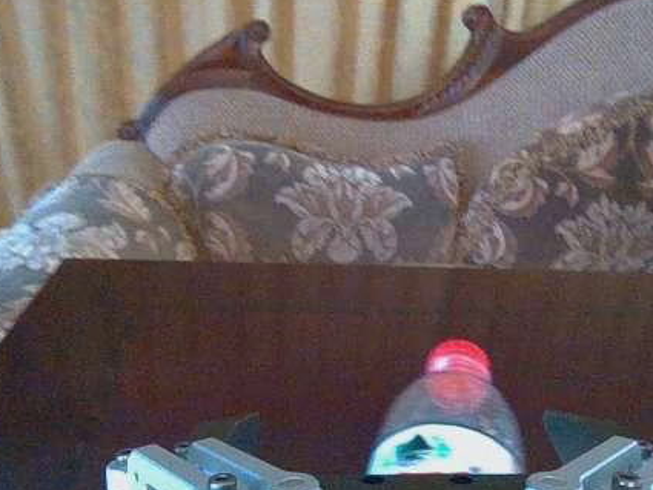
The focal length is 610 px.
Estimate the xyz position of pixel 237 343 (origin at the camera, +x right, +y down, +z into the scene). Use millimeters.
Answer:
(-56, 63, 388)

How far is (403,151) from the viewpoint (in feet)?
5.054

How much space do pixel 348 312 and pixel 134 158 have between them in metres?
1.185

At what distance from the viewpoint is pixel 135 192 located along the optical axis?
127.8 centimetres

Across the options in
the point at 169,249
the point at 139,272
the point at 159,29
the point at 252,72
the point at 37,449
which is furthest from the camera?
the point at 159,29

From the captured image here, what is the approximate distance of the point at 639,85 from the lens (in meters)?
1.499

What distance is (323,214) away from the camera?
1.390 metres

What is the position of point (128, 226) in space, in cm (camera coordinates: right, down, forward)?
(-36.5, -3.3, 115.3)

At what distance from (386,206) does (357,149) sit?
20.8cm

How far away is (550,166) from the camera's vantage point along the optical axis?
140.4cm

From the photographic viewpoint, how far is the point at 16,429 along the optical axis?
31.4 centimetres

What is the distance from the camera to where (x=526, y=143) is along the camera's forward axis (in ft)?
4.837

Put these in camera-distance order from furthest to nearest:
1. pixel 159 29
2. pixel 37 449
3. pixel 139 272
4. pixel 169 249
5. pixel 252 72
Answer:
1. pixel 159 29
2. pixel 252 72
3. pixel 169 249
4. pixel 139 272
5. pixel 37 449

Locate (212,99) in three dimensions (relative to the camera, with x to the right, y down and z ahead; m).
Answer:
(-0.277, -0.357, 1.536)

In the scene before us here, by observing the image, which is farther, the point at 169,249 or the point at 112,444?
the point at 169,249

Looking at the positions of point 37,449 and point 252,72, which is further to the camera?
point 252,72

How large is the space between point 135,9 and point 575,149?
141.7cm

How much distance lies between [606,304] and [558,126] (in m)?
1.125

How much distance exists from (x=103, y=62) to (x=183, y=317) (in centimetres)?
187.9

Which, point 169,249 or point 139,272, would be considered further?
point 169,249

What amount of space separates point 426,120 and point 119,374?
137.6 centimetres

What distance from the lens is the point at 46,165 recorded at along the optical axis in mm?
2171

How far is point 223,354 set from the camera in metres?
0.377
